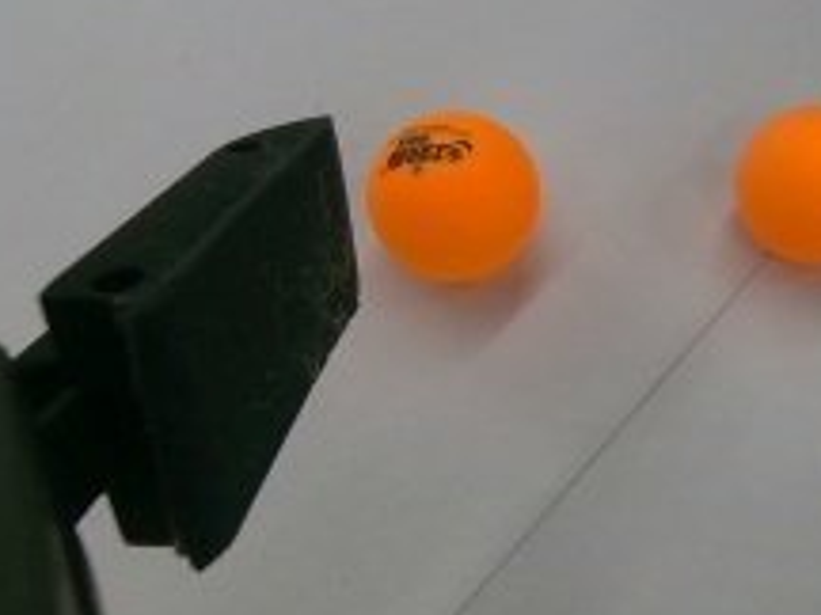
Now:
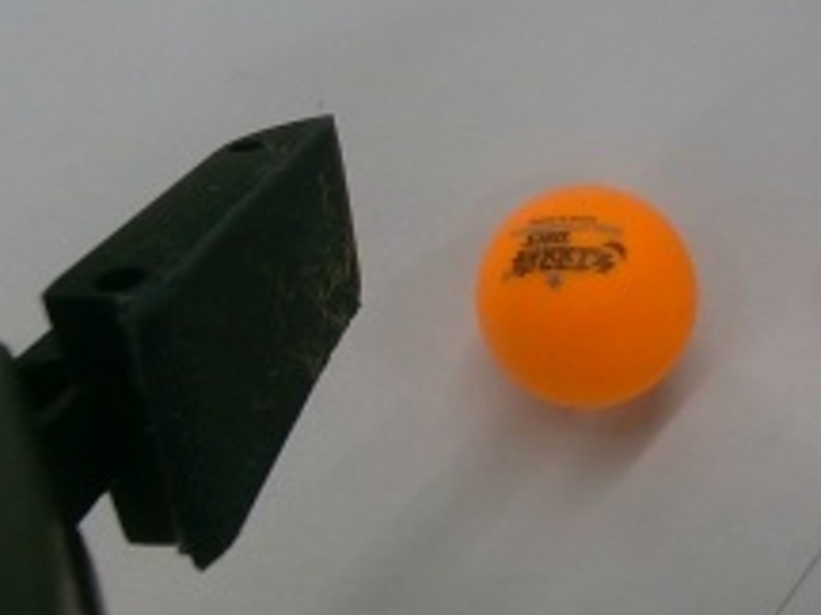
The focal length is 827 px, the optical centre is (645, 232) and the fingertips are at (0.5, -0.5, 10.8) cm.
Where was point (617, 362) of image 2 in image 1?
[472, 243]
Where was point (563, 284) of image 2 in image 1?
[424, 173]
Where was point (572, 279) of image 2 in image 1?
[430, 168]
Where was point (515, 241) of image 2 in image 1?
[391, 146]
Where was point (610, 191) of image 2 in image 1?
[472, 114]
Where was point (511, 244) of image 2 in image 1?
[388, 149]
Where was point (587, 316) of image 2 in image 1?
[443, 197]
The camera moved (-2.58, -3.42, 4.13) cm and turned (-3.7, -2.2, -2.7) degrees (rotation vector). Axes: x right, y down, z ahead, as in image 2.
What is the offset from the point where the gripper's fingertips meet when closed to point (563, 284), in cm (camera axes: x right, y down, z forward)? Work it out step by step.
Match in image 1: (424, 173)
Lens distortion: small
With the camera's turn undone = (424, 173) rotated by (3.7, 2.2, 2.7) degrees = (461, 110)
Disparity in y = 110 - 284 = -174 px
Pixels from centre = 110 - 232 = -122 px
Depth = (focal length * move down - pixels from centre * move ahead) / disparity = (827 * (-3.42) - (-122) * 4.13) / (-174) = (-2828.34 - (-503.86)) / (-174) = -2324.48 / (-174) = 13.4 cm
Right of the camera = (x - centre x) * depth / focal length = (563 - 645) * 13.4 / 827 = -1.3 cm
Down from the camera = (y - centre y) * depth / focal length = (284 - 232) * 13.4 / 827 = 0.8 cm
From the fingertips = (right, down, depth) - fingertips = (-1.3, 0.8, 13.4) - (0.5, -0.5, 10.8) = (-1.8, 1.3, 2.6) cm
Would the fingertips close on that exact spot? no
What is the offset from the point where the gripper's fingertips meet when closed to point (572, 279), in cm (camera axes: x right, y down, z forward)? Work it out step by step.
Match in image 1: (430, 168)
Lens distortion: small
With the camera's turn undone = (430, 168) rotated by (3.7, 2.2, 2.7) degrees = (467, 105)
Disparity in y = 105 - 279 = -174 px
Pixels from centre = 105 - 232 = -127 px
Depth = (focal length * move down - pixels from centre * move ahead) / disparity = (827 * (-3.42) - (-127) * 4.13) / (-174) = (-2828.34 - (-524.51)) / (-174) = -2303.83 / (-174) = 13.2 cm
Right of the camera = (x - centre x) * depth / focal length = (572 - 645) * 13.2 / 827 = -1.2 cm
Down from the camera = (y - centre y) * depth / focal length = (279 - 232) * 13.2 / 827 = 0.8 cm
From the fingertips = (right, down, depth) - fingertips = (-1.2, 0.8, 13.2) - (0.5, -0.5, 10.8) = (-1.7, 1.3, 2.4) cm
Would the fingertips close on that exact spot? no
